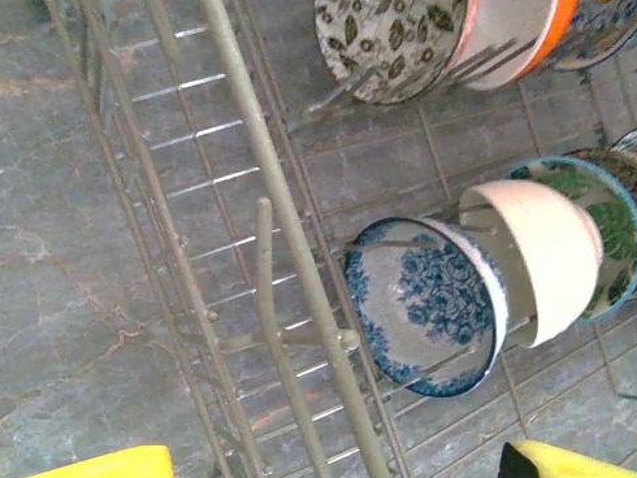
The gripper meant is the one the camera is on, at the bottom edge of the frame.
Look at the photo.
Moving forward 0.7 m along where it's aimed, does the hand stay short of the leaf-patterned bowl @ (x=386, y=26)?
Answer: No
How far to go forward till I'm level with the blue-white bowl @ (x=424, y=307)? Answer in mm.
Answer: 230 mm
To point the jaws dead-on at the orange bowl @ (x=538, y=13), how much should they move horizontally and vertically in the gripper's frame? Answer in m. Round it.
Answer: 0.12 m right and 0.08 m up
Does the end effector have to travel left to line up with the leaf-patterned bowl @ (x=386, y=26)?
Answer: No
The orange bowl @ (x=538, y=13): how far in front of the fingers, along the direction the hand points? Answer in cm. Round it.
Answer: 28 cm
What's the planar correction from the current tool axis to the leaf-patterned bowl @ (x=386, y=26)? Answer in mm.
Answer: 35 mm right and 77 mm up
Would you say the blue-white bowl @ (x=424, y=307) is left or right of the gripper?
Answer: Right
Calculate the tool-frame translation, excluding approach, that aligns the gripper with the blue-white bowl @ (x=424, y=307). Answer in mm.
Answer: 59 mm right and 92 mm down
